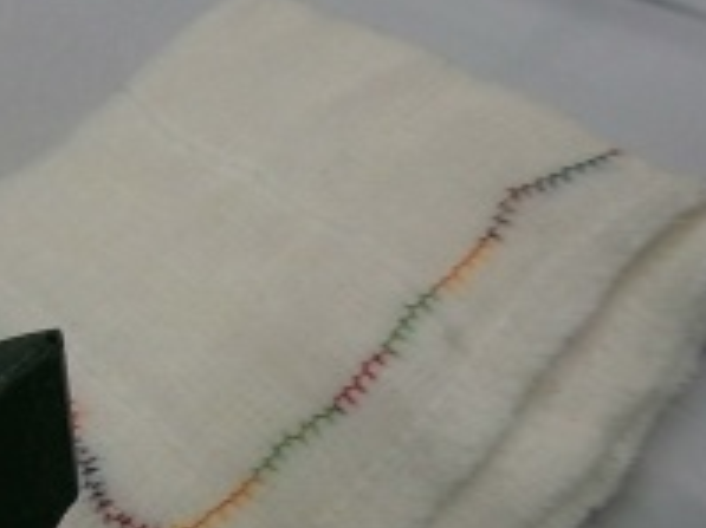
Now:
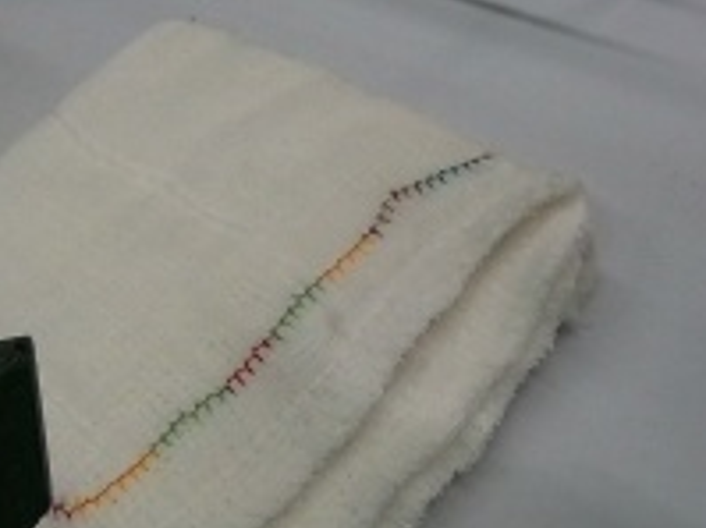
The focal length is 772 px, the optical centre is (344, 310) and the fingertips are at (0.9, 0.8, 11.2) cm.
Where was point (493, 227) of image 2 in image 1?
[632, 236]
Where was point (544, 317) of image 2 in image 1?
[690, 338]
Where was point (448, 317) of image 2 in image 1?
[583, 335]
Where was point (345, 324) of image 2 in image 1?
[466, 340]
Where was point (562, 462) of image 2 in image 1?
out of view
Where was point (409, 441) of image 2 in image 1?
[542, 474]
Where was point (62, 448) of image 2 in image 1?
[154, 470]
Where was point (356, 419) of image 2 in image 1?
[482, 448]
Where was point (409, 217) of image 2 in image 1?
[532, 220]
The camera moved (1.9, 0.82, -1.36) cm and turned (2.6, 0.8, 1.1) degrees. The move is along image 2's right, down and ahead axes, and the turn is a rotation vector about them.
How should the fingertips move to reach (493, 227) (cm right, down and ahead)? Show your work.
In image 1: (632, 236)
Lens distortion: small
Without the rotation = (632, 236) rotated by (-2.6, -0.8, -1.1) degrees = (618, 266)
Parallax in x = 618 - 493 = 125 px
Pixels from centre = 618 - 344 = 274 px
Depth = (focal length * move right - pixels from centre * move ahead) / parallax = (772 * 1.9 - 274 * (-1.36)) / 125 = (1466.8 - (-372.64)) / 125 = 1839.44 / 125 = 14.7 cm
Right of the camera = (x - centre x) * depth / focal length = (493 - 344) * 14.7 / 772 = 2.8 cm
Down from the camera = (y - centre y) * depth / focal length = (227 - 310) * 14.7 / 772 = -1.6 cm
Offset = (right, down, depth) - fingertips = (2.8, -1.6, 14.7) - (0.9, 0.8, 11.2) = (1.9, -2.4, 3.5) cm
Between the fingers? no
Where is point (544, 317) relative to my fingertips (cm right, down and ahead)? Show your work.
In image 1: (690, 338)
Lens distortion: small
Without the rotation = (690, 338) rotated by (-2.6, -0.8, -1.1) degrees = (679, 366)
Parallax in x = 679 - 544 = 135 px
Pixels from centre = 679 - 344 = 335 px
Depth = (focal length * move right - pixels from centre * move ahead) / parallax = (772 * 1.9 - 335 * (-1.36)) / 135 = (1466.8 - (-455.6)) / 135 = 1922.4 / 135 = 14.2 cm
Right of the camera = (x - centre x) * depth / focal length = (544 - 344) * 14.2 / 772 = 3.7 cm
Down from the camera = (y - centre y) * depth / focal length = (317 - 310) * 14.2 / 772 = 0.1 cm
Offset = (right, down, depth) - fingertips = (3.7, 0.1, 14.2) - (0.9, 0.8, 11.2) = (2.8, -0.7, 3.0) cm
Between the fingers? no
